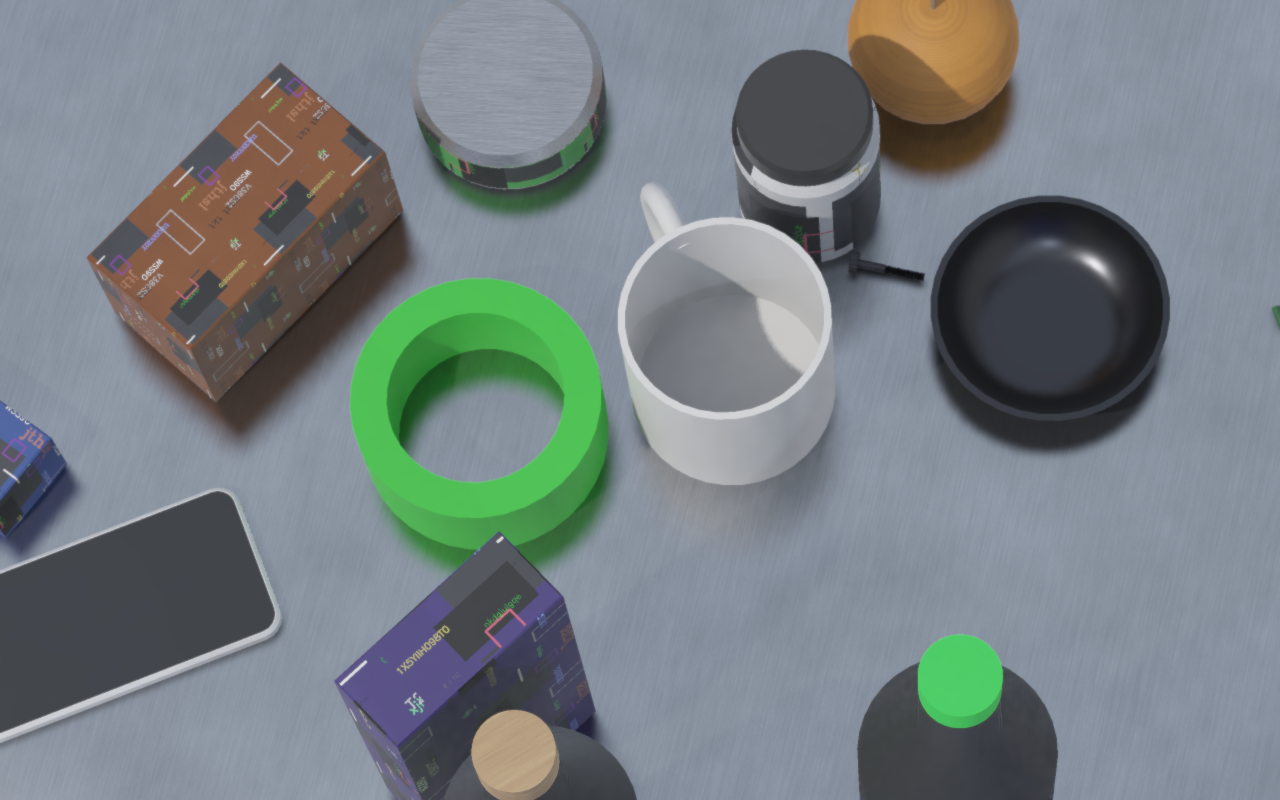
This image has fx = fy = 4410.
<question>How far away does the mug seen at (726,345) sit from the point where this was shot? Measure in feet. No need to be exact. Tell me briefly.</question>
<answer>6 ft or so.</answer>
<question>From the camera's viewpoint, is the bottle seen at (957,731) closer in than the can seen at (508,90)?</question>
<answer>Yes.</answer>
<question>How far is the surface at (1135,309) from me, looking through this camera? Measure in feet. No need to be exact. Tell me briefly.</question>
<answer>6 ft from the camera.</answer>
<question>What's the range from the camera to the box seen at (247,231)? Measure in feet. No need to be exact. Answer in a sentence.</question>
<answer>That's 6 ft.</answer>
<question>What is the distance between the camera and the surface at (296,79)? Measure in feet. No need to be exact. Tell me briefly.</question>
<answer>Depth: 6 ft.</answer>
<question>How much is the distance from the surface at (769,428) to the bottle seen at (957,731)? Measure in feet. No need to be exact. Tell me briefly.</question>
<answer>1 ft or so.</answer>
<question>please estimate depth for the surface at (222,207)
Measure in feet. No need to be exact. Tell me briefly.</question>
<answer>Maybe 6 ft.</answer>
